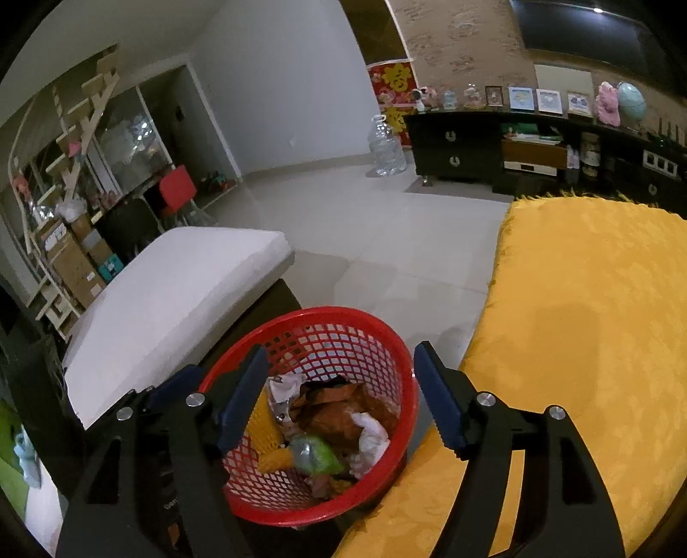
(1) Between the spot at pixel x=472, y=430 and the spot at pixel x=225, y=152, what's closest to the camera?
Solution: spot at pixel x=472, y=430
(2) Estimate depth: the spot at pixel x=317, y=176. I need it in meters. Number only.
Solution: 2.24
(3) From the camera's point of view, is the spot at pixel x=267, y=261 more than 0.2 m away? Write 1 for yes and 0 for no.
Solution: 1
